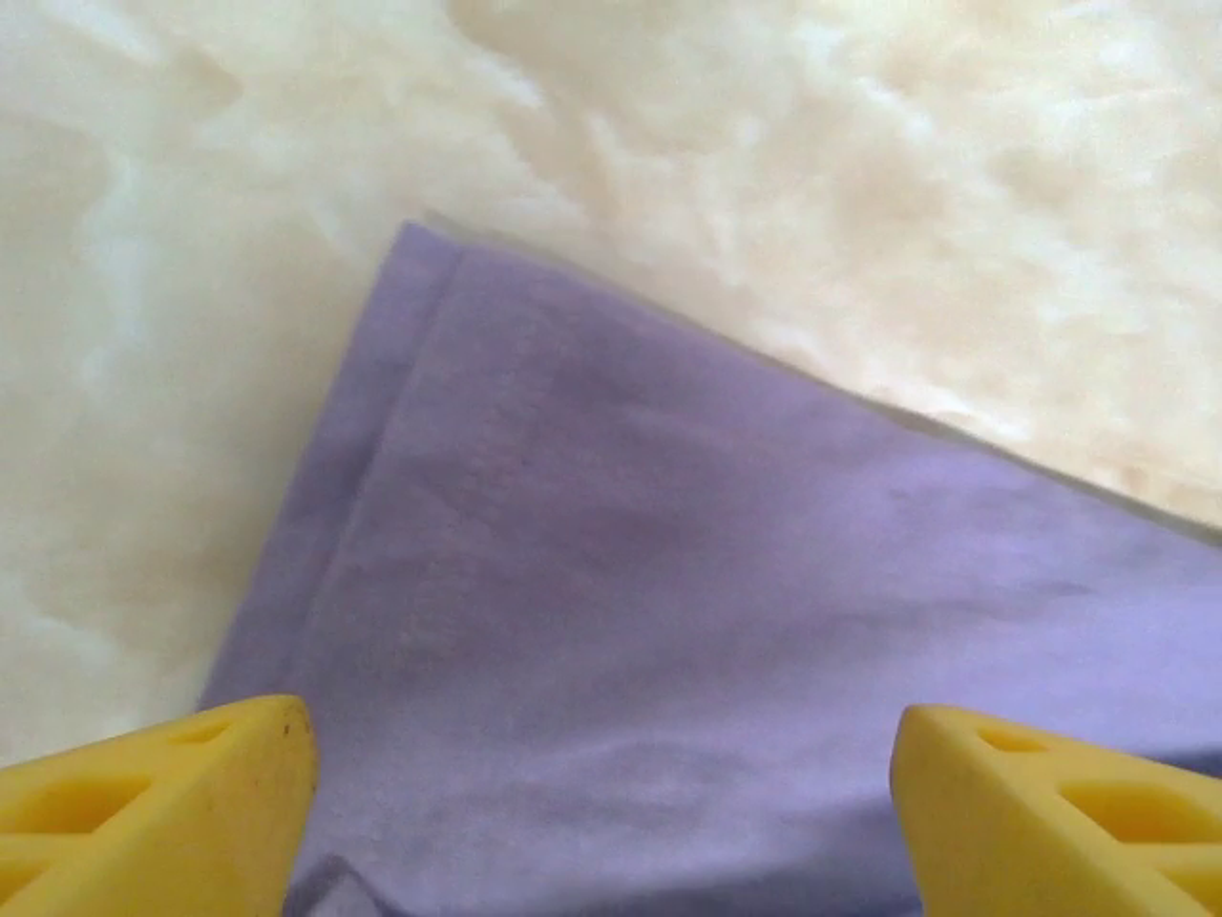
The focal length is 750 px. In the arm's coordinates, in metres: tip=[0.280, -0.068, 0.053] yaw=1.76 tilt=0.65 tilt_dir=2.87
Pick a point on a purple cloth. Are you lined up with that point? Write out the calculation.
Purple cloth: pixel (608, 593)
Going straight down, the gripper lands at: (526, 682)
Offset right in the image ≈ 0.015 m
Offset up in the image ≈ 0.015 m
Image right, in the arm's axes = (cos(yaw), sin(yaw)) = (cos(1.76), sin(1.76)) = (-0.188, 0.982)
Image up, in the arm's axes = (-sin(yaw), cos(yaw)) = (-0.982, -0.188)
Move = offset right × image right + offset up × image up = 0.015 × (-0.188, 0.982) + 0.015 × (-0.982, -0.188) = (-0.018, 0.012) m
Goal = tip + move = (0.280, -0.068) + (-0.018, 0.012) = (0.262, -0.056) m
Length of the move = √((-0.018)² + 0.012²) = 0.022 m
Lined up (within 0.02 m)? 0.022 ≥ 0.02, so no
